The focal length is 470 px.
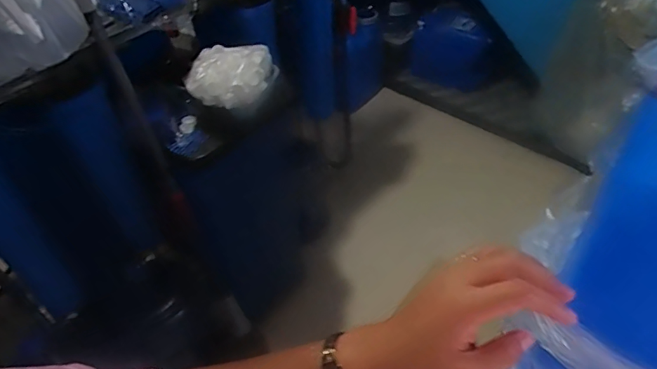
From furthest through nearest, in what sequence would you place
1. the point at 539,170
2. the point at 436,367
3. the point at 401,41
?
the point at 401,41 > the point at 539,170 > the point at 436,367

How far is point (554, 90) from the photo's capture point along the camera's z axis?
6.332 feet

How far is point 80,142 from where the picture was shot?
110.2 centimetres

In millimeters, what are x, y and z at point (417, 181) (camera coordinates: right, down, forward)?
(417, -15, 2183)

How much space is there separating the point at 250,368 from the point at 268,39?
1070mm

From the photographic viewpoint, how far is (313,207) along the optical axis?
170.2cm

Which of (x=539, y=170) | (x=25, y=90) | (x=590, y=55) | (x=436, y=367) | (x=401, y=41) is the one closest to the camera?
(x=436, y=367)

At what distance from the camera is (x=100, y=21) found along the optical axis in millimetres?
1020

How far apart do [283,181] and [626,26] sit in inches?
49.39

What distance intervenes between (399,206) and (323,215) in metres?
0.456

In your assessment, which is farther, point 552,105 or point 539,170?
point 539,170

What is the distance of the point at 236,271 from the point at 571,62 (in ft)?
4.943

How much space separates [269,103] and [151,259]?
65.3 centimetres

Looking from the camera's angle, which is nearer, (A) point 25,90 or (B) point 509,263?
(B) point 509,263

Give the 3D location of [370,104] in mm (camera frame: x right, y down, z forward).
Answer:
(209, -400, 2332)

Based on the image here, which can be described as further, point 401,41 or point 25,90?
point 401,41

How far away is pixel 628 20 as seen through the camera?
60.76 inches

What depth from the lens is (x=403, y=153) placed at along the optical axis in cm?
222.0

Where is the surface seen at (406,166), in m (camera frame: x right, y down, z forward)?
(0.367, -0.085, 2.199)

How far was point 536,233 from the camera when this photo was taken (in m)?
0.490

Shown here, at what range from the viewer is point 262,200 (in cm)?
147.6

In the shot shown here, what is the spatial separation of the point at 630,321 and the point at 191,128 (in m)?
0.987

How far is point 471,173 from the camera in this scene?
2219 millimetres
